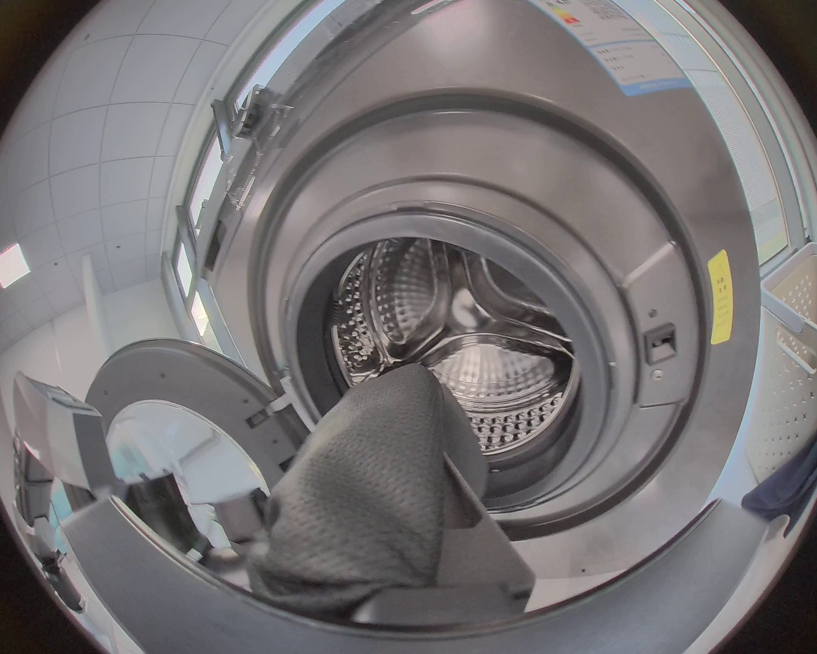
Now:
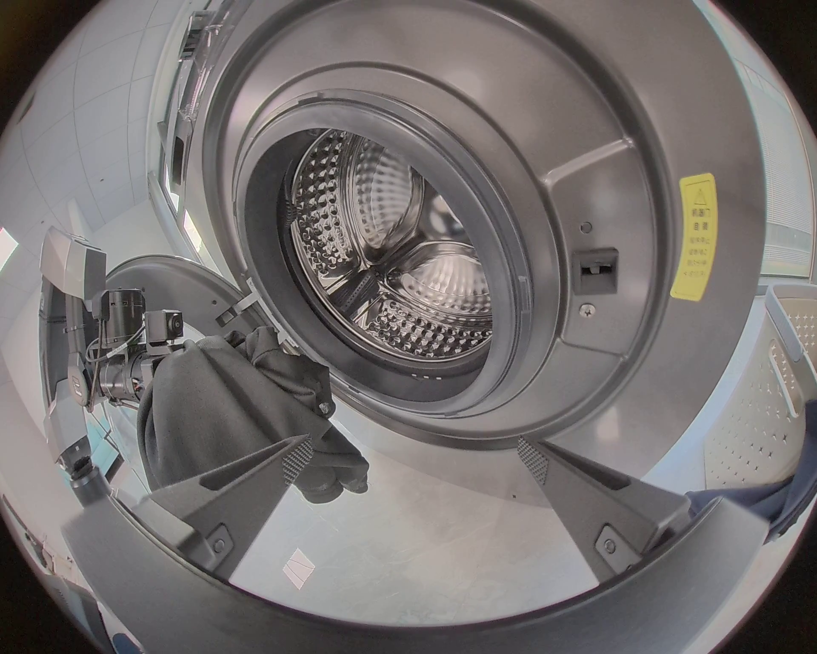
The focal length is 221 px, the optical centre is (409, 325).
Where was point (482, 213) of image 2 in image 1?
[580, 315]
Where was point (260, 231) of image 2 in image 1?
[307, 330]
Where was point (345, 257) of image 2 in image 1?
[368, 354]
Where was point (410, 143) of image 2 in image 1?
[520, 259]
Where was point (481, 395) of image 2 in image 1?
[566, 476]
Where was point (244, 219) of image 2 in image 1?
[296, 317]
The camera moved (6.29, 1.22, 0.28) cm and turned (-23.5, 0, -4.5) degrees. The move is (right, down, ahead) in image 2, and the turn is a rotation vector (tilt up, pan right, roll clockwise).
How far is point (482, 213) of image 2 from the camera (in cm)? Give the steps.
Same point in image 1: (580, 315)
Lens distortion: too large to triangulate
Depth: about 9.2 cm
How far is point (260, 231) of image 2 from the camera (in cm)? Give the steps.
Same point in image 1: (307, 330)
Lens distortion: too large to triangulate
Depth: about 22.1 cm
